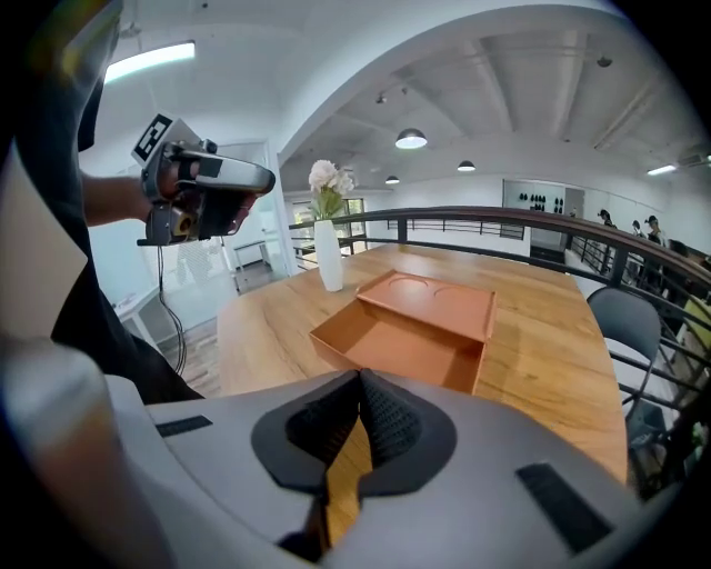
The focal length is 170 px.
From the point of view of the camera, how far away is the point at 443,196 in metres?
5.237

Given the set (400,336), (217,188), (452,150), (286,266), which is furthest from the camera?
(452,150)

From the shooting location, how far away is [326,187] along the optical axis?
390 millimetres

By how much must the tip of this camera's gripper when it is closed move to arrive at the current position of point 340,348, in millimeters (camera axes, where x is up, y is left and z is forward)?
(-63, 27, 199)

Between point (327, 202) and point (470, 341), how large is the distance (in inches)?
17.75

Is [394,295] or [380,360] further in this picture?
[394,295]

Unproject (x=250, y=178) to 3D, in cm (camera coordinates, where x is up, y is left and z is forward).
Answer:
(11.0, 10.9, 13.5)

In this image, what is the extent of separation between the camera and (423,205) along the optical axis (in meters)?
5.832

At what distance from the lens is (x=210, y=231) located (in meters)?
0.173

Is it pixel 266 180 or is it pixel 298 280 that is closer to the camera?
pixel 266 180

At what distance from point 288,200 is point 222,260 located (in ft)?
10.865

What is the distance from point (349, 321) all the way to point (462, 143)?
6.464 meters

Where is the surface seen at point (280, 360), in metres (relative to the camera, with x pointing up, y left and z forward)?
(-0.148, 0.156, 0.303)

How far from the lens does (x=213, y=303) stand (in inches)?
87.17

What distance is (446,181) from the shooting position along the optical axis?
4.937 m

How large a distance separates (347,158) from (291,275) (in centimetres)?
446.7

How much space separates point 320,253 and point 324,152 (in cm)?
573.0

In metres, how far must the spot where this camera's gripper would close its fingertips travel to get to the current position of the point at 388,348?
0.213

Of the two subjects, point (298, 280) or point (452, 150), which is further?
point (452, 150)

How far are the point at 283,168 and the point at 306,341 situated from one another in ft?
18.293

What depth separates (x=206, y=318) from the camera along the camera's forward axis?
2.140 meters

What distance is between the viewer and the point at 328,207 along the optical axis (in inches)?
17.11

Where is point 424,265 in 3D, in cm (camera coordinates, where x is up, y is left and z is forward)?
(9.3, -28.1, 68.2)

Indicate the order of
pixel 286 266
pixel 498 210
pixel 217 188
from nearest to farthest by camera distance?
pixel 217 188 → pixel 498 210 → pixel 286 266

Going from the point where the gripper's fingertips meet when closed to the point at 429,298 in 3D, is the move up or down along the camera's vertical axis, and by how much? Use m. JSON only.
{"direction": "up", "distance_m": 0.032}

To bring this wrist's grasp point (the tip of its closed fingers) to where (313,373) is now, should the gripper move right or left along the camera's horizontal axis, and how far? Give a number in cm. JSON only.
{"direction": "left", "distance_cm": 7.2}

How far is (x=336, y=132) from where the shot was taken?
3.534 meters
